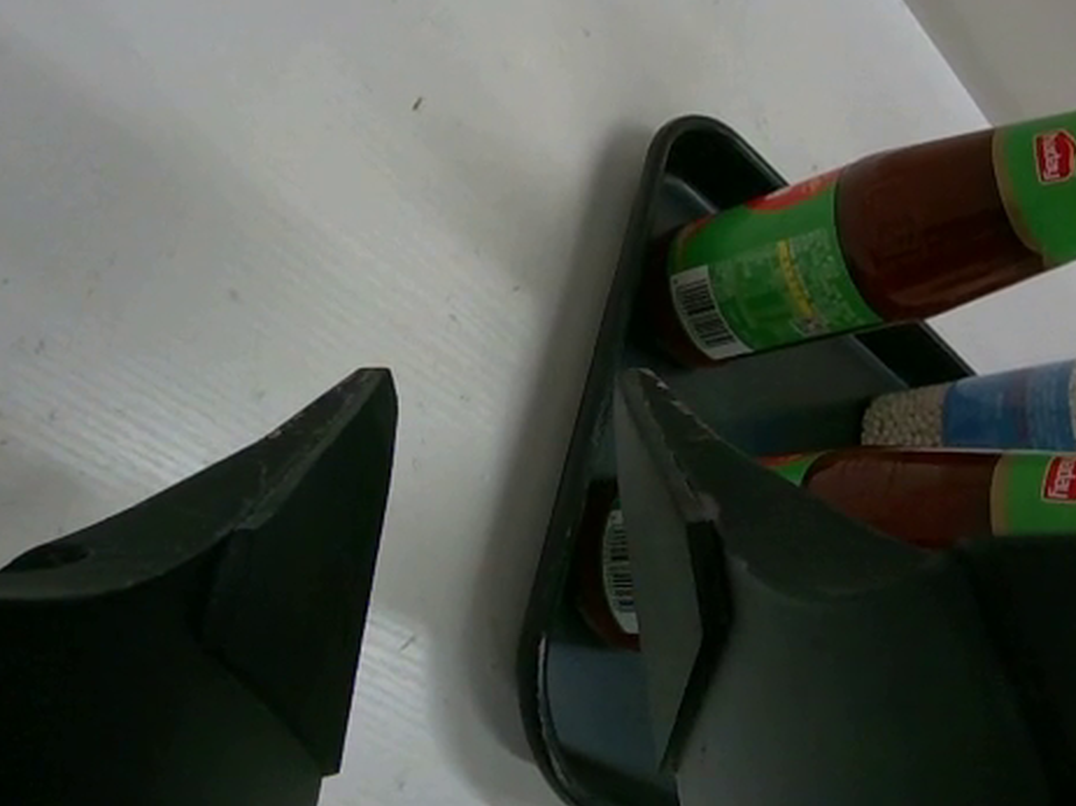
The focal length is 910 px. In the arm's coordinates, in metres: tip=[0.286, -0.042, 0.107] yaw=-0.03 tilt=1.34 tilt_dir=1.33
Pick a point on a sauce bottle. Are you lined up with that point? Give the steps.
Sauce bottle: pixel (907, 234)
Spot straight below the gripper: (235, 469)
Error right in the picture ≈ 0.140 m
Error up in the picture ≈ 0.068 m
Picture right, in the arm's axes = (cos(yaw), sin(yaw)) = (cos(-0.03), sin(-0.03)) = (1.000, -0.030)
Picture up, in the arm's axes = (-sin(yaw), cos(yaw)) = (0.030, 1.000)
Move = error right × picture right + error up × picture up = 0.140 × (1.000, -0.030) + 0.068 × (0.030, 1.000) = (0.142, 0.064) m
Goal = tip + move = (0.286, -0.042) + (0.142, 0.064) = (0.428, 0.022) m
Distance to move = √(0.142² + 0.064²) = 0.156 m
Lined up (within 0.02 m)? 0.156 ≥ 0.02, so no
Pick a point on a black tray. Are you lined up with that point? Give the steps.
Black tray: pixel (797, 397)
Spot straight below the gripper: (235, 469)
Error right in the picture ≈ 0.239 m
Error up in the picture ≈ 0.058 m
Picture right, in the arm's axes = (cos(yaw), sin(yaw)) = (cos(-0.03), sin(-0.03)) = (1.000, -0.030)
Picture up, in the arm's axes = (-sin(yaw), cos(yaw)) = (0.030, 1.000)
Move = error right × picture right + error up × picture up = 0.239 × (1.000, -0.030) + 0.058 × (0.030, 1.000) = (0.241, 0.051) m
Goal = tip + move = (0.286, -0.042) + (0.241, 0.051) = (0.527, 0.009) m
Distance to move = √(0.241² + 0.051²) = 0.246 m
Lined up (within 0.02 m)? 0.246 ≥ 0.02, so no
